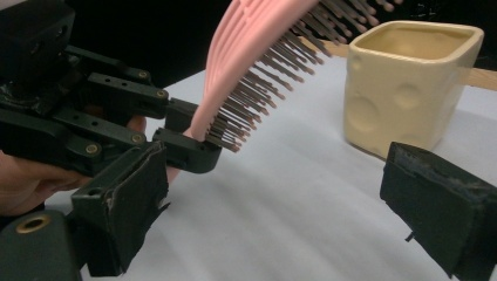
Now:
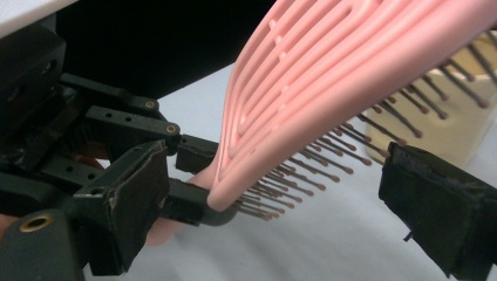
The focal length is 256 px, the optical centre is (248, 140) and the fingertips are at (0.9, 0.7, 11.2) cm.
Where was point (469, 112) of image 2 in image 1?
[429, 95]
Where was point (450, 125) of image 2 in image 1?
[413, 108]
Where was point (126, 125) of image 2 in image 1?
[122, 89]
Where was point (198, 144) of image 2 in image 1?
[185, 106]
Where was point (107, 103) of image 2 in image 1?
[106, 71]
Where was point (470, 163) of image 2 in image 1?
[437, 146]
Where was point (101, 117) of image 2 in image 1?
[101, 81]
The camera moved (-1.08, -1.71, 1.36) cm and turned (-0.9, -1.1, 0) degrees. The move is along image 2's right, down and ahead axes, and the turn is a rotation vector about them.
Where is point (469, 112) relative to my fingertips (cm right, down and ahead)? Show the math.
In image 1: (429, 95)
Lens distortion: small
Without the rotation = (429, 95) rotated by (0.9, 1.1, 0) degrees = (437, 90)
Parallax in x = 437 - 469 = -32 px
Pixels from centre = 437 - 248 = 189 px
Depth = (focal length * move right - pixels from centre * move ahead) / parallax = (256 * (-1.08) - 189 * 1.36) / (-32) = (-276.48 - 257.04) / (-32) = -533.52 / (-32) = 16.7 cm
Right of the camera ≈ 14.6 cm
Down from the camera ≈ -1.8 cm
From the fingertips = (right, down, depth) - fingertips = (14.6, -1.8, 16.7) - (0.9, 0.7, 11.2) = (13.7, -2.5, 5.5) cm
If I closed now, would that point be between the fingertips? no
